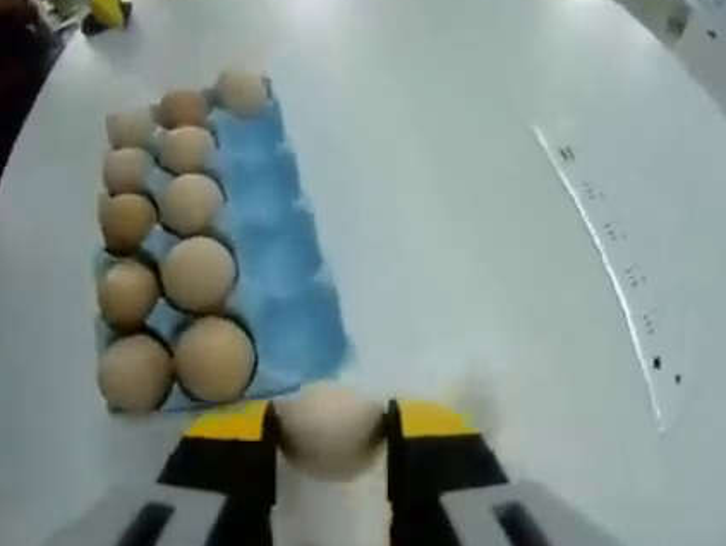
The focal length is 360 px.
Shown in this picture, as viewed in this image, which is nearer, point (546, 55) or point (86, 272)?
point (86, 272)

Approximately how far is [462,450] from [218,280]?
14.1 centimetres

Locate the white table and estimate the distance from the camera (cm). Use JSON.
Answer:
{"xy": [465, 117], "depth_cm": 29.0}

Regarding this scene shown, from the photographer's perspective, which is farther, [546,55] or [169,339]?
[546,55]

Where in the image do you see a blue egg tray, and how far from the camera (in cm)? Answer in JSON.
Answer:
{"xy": [292, 258], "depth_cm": 20.1}

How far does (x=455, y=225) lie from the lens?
9.59 inches

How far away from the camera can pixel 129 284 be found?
0.536 feet

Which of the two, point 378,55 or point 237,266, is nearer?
point 237,266

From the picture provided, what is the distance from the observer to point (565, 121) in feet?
0.993

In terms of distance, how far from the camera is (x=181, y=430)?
0.508ft

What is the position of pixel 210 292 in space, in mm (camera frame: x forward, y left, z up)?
(171, 77, -11)

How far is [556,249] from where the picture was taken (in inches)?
9.50

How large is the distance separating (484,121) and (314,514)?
0.317m

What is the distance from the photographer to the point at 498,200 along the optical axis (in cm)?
25.5

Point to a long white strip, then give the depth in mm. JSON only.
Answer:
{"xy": [606, 258], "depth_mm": 242}

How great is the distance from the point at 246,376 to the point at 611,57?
0.622 meters

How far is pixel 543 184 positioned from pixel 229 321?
254 mm

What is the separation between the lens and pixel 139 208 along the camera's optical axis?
183 mm

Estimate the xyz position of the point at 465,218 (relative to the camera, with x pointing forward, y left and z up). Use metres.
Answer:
(0.247, -0.073, 0.037)

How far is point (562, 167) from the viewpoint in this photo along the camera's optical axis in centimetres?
27.6
